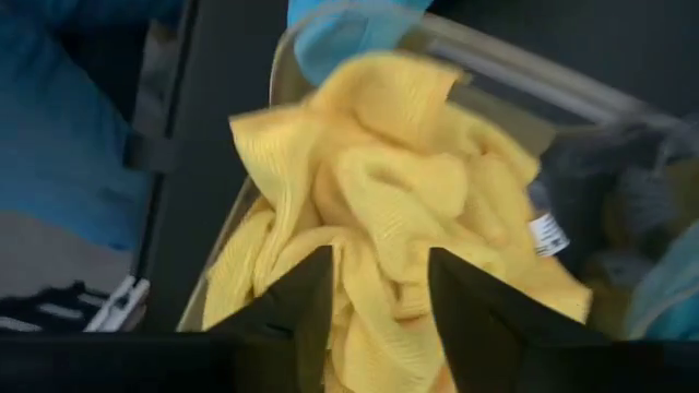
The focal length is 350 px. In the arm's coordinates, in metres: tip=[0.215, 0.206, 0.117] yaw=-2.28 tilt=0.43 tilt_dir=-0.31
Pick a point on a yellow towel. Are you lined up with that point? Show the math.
Yellow towel: pixel (391, 178)
Going straight down, the gripper lands at: (389, 251)
Error right in the image ≈ 0.000 m
Error up in the image ≈ 0.028 m
Image right, in the arm's axes = (cos(yaw), sin(yaw)) = (cos(-2.28), sin(-2.28)) = (-0.651, -0.759)
Image up, in the arm's axes = (-sin(yaw), cos(yaw)) = (0.759, -0.651)
Move = error right · image right + error up · image up = 0.000 · (-0.651, -0.759) + 0.028 · (0.759, -0.651) = (0.021, -0.018) m
New position = tip + move = (0.215, 0.206) + (0.021, -0.018) = (0.236, 0.188) m
Distance to move = √(0.021² + (-0.018)²) = 0.028 m
Lined up (within 0.02 m)? 0.028 ≥ 0.02, so no
